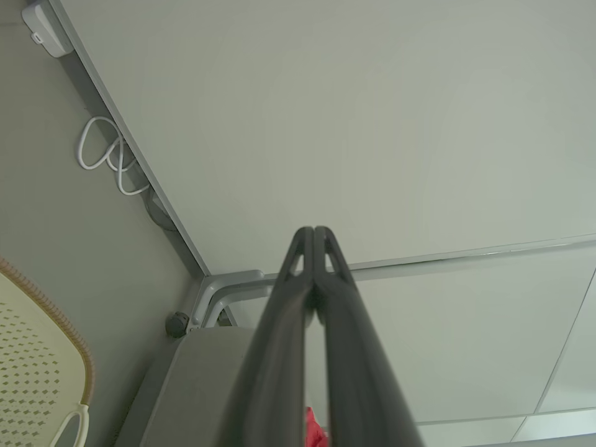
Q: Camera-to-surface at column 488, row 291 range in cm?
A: 85.9
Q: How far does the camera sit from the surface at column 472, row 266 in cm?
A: 81.3
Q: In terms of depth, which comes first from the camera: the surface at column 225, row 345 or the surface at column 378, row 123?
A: surface at column 378, row 123
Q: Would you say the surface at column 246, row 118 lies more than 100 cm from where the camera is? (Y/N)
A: N
